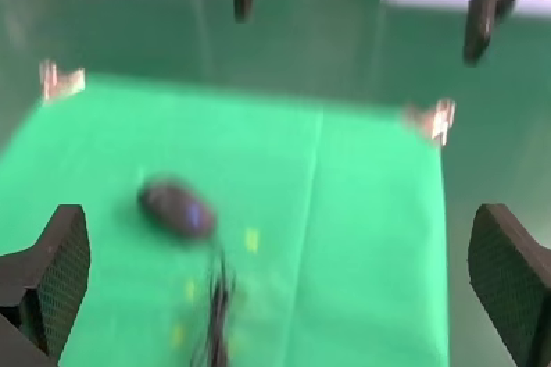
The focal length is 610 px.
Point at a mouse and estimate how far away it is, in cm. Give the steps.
Position in the image: (175, 206)
Edge pixels: (142, 189), (215, 230)
Size in the image = √((215 − 142)² + (230 − 189)²) = 84 px
Real size ≈ 9.6 cm
Depth = focal length × real size / size in the image = 610 × 9.6 / 84 = 69.7 cm
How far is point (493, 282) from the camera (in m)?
0.14
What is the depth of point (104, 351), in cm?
58.3
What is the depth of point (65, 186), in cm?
73.8
